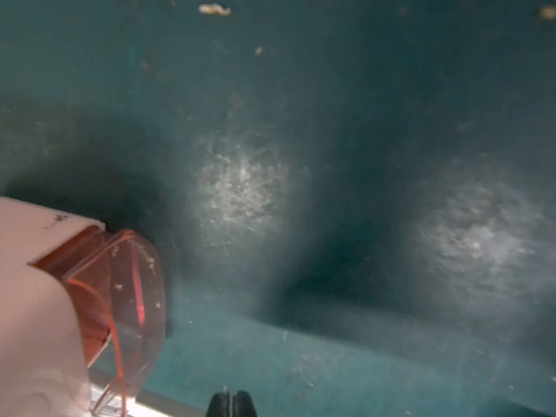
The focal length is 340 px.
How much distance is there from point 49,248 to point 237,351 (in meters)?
0.073

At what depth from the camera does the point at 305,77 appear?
0.275ft

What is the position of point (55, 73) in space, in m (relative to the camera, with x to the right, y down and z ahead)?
(-0.067, -0.038, 0.092)

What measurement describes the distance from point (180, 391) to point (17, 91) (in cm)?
12.4

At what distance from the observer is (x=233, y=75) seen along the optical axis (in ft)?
0.281

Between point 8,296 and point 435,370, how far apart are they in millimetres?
120

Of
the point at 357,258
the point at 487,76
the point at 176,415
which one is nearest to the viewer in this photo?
the point at 487,76

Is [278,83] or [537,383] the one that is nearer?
[278,83]

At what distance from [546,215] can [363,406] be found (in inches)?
3.03

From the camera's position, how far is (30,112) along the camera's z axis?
0.098m

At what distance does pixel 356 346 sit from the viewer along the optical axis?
11.2cm

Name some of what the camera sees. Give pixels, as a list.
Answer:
- clear red tray [129,292]

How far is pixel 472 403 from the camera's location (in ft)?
0.369

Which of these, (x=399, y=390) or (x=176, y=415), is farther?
(x=176, y=415)

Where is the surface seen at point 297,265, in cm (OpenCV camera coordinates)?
(0.5, 1.6, 10.4)

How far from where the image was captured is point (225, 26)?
0.082m

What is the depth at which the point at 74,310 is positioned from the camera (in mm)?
83

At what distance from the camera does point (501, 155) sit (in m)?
0.085
